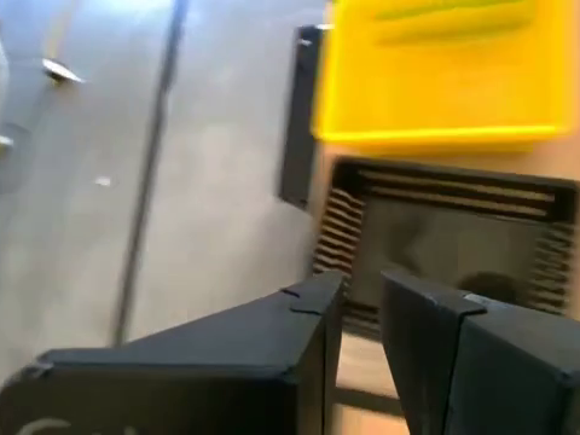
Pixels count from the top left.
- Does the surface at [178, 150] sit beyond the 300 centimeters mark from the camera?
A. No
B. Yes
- A
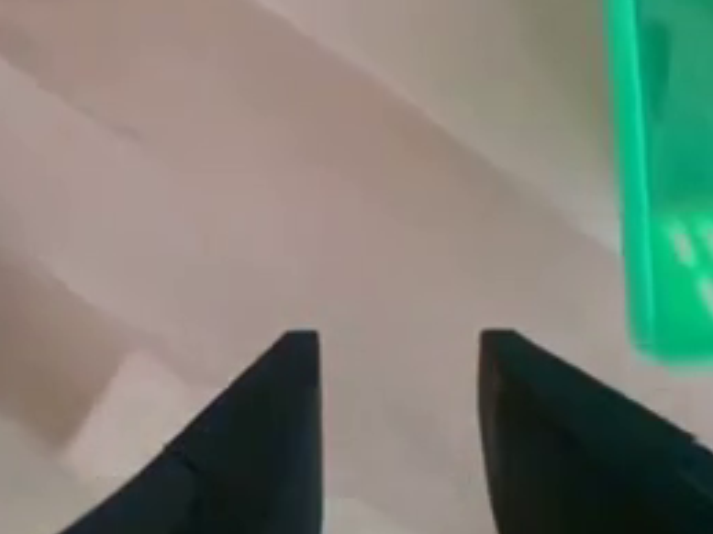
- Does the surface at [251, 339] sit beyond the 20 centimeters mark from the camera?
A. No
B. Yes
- B
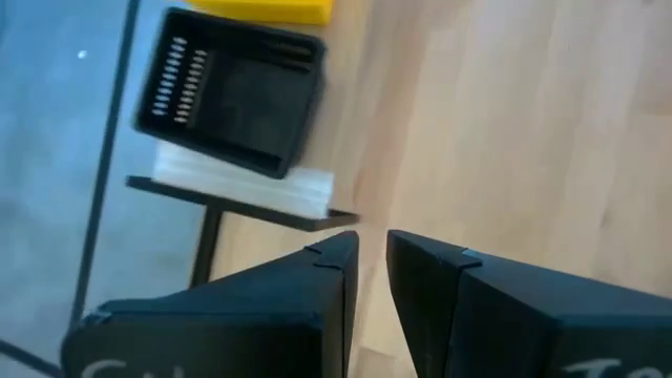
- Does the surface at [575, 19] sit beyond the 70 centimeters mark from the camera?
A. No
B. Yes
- A
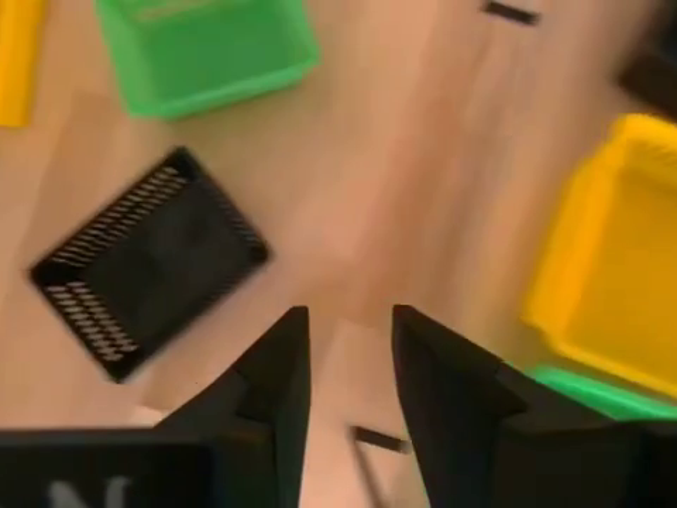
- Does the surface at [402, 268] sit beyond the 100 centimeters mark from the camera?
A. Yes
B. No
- B
